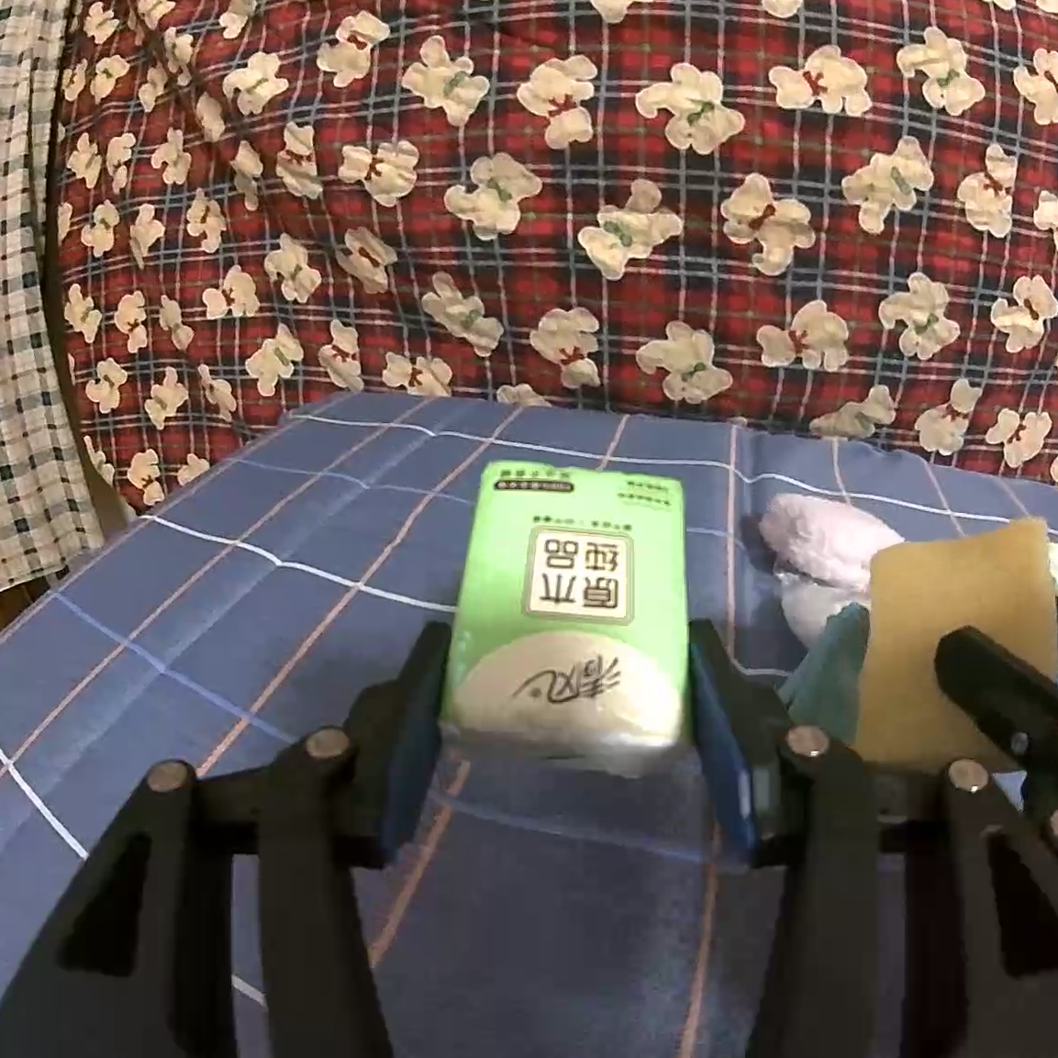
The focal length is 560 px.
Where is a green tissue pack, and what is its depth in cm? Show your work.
Position in the image: (571, 628)
Edge pixels: (457, 603), (686, 628)
Span in the image = √((686 − 457)² + (628 − 603)²) = 230 px
Actual span ≈ 4.7 cm
Distance = focal length × actual span / span in the image = 560 × 4.7 / 230 = 11.4 cm
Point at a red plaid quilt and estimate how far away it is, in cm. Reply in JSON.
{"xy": [676, 141], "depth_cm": 33.7}
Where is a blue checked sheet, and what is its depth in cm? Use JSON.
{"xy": [236, 618], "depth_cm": 22.9}
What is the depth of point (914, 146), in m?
0.30
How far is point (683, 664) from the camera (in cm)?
10.5
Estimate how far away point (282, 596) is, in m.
0.25
